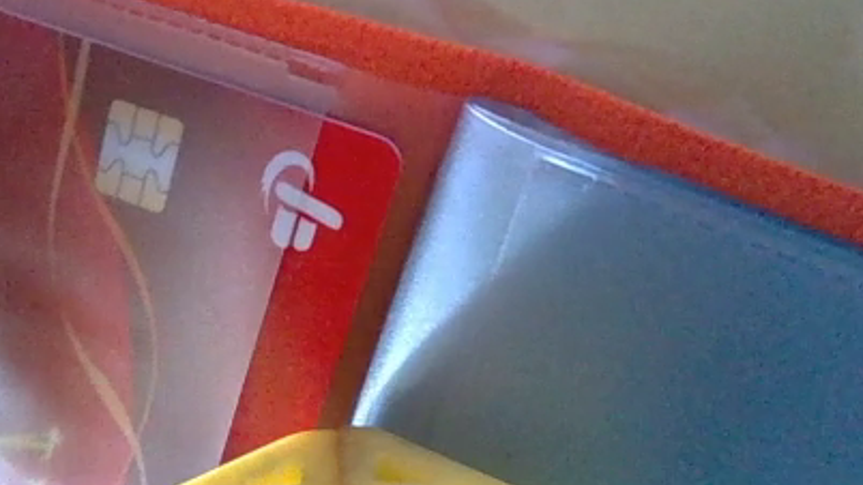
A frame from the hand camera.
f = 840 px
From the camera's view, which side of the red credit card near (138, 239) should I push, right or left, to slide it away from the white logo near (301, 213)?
right
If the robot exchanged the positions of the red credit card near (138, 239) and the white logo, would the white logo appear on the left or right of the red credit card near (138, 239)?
left
